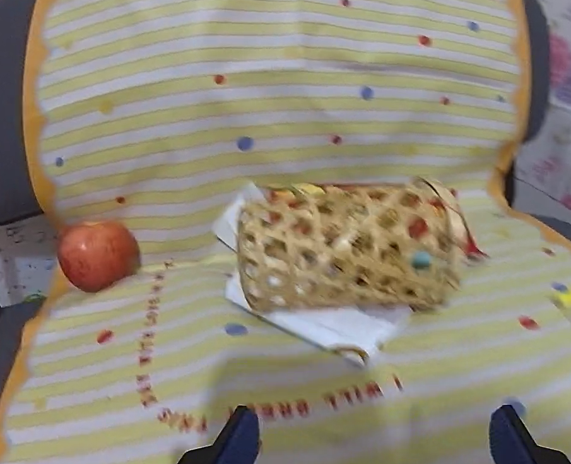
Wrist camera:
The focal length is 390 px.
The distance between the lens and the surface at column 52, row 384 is 23.6 cm.
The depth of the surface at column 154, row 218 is 38.9 cm.
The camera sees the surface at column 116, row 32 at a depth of 31.9 cm.
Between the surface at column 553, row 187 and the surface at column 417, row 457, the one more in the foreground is the surface at column 417, row 457.
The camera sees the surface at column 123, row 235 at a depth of 37.2 cm.
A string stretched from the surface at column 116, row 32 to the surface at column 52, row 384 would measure 30.8 cm.
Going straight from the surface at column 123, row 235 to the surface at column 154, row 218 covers 3.6 cm.
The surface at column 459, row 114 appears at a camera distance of 41.7 cm.
